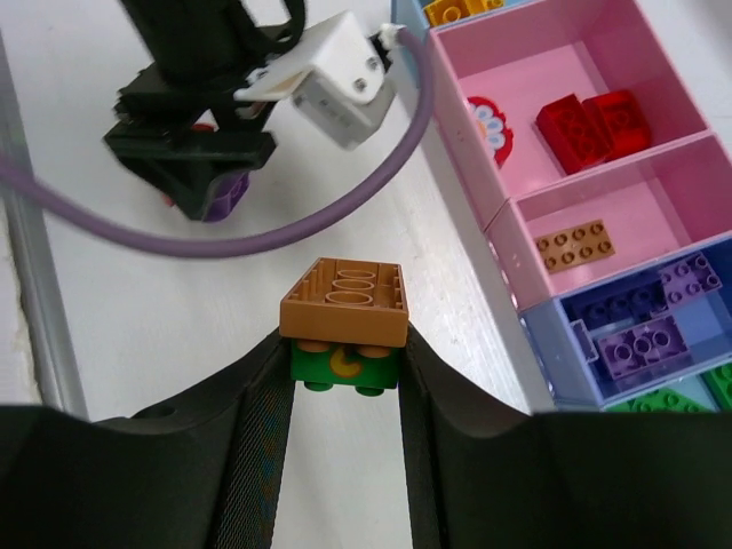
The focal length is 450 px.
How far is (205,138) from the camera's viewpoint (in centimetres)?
24.4

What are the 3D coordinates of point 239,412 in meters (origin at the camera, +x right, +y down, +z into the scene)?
(-0.022, 0.023, 0.079)

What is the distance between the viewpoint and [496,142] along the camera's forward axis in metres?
0.365

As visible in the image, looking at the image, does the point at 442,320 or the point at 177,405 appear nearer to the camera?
the point at 177,405

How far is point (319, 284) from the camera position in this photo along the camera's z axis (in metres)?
0.142

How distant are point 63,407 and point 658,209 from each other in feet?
1.719

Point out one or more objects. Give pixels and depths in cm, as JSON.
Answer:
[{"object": "orange plate", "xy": [575, 244], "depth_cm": 36.7}, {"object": "green lego", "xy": [343, 366], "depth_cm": 12.3}, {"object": "orange lego", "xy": [343, 303], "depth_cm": 11.6}]

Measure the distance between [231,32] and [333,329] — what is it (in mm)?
193

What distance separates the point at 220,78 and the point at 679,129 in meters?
0.344

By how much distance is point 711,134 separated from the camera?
0.324 metres

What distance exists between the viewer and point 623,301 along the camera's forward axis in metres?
0.340

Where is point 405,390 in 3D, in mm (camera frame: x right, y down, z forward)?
(10, 28, 113)

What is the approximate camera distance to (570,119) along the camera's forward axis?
38.0 centimetres

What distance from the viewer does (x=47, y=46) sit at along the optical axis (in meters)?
0.432

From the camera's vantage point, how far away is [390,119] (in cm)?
41.0

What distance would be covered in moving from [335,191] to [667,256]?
25.8 cm

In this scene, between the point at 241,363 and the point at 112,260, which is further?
the point at 112,260

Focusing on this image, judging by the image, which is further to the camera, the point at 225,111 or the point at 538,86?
the point at 538,86
